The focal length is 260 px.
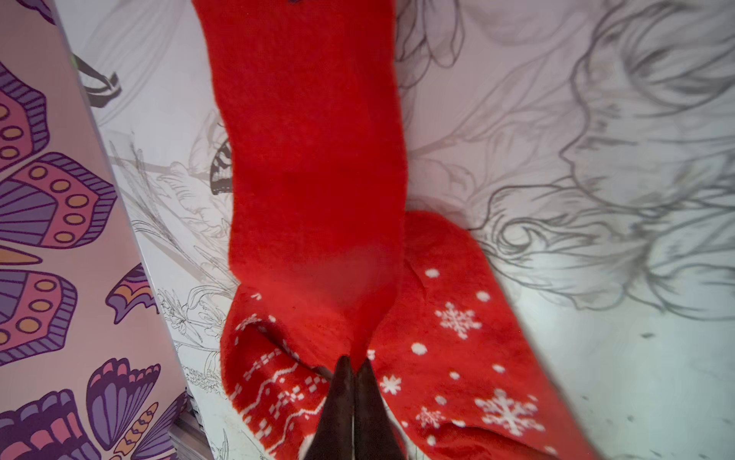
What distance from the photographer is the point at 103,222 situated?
0.837 ft

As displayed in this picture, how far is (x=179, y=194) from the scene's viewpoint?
0.160m

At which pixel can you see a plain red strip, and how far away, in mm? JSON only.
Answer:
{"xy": [318, 159], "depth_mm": 102}

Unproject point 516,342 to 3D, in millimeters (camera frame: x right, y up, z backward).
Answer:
(62, -42, -99)

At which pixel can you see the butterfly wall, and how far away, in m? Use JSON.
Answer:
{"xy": [52, 199], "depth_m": 0.219}

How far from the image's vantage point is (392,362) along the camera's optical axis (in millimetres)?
132

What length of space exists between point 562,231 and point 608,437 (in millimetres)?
89

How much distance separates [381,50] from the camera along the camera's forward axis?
0.275 feet

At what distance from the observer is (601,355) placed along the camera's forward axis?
0.095 meters

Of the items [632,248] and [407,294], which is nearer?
[632,248]

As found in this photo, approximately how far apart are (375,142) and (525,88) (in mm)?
48

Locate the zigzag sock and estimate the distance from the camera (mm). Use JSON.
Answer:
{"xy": [262, 382], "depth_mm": 156}

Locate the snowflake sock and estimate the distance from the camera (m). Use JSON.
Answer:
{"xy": [458, 338], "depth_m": 0.108}

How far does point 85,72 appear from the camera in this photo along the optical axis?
154mm

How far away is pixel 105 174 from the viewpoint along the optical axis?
0.249 m

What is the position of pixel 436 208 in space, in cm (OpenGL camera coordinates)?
(3.1, 0.6, -10.0)

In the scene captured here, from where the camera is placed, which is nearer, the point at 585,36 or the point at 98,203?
the point at 585,36

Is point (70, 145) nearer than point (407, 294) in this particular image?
No

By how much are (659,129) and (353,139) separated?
3.39 inches

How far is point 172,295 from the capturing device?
21.3 centimetres

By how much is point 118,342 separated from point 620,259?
0.419m
